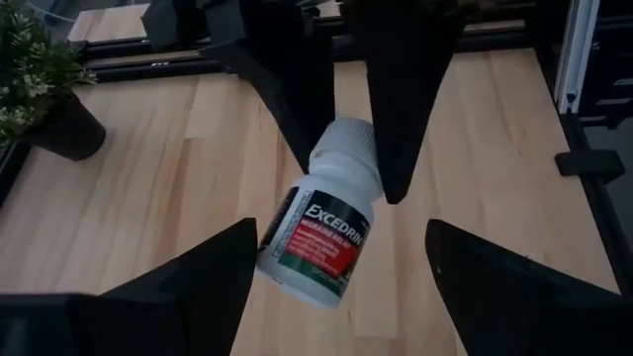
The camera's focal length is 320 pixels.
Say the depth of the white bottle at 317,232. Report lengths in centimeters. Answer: Roughly 10.8 cm from the viewpoint.
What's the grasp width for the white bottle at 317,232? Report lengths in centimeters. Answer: Best guess: 3.2 cm.
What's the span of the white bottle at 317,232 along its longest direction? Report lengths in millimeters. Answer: Around 74 mm long.
